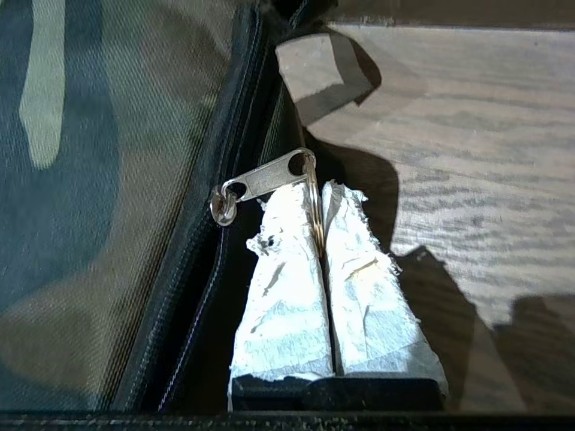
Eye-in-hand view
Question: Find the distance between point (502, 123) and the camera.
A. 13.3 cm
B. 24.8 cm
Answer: B

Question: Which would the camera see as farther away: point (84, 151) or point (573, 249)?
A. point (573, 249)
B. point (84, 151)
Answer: A

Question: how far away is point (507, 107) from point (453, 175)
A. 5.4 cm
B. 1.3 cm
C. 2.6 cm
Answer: A

